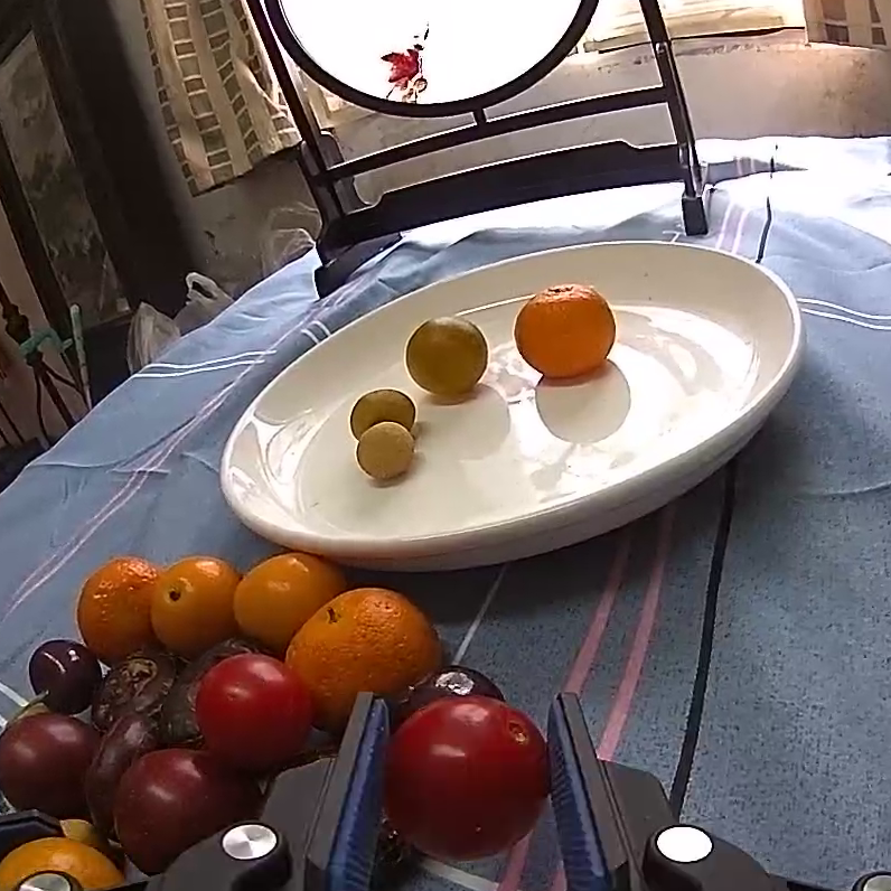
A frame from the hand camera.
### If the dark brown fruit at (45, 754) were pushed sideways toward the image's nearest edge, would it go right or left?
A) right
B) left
B)

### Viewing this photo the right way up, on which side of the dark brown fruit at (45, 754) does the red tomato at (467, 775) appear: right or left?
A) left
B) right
B)

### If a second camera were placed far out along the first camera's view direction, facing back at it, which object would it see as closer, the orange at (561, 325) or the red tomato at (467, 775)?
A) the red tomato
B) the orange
B)

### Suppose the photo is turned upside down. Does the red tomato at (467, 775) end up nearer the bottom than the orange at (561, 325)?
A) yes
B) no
B)

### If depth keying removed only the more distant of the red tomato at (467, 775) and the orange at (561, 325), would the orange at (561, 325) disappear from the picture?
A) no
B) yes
B)

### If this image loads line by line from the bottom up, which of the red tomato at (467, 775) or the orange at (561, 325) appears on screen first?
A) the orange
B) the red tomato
B)

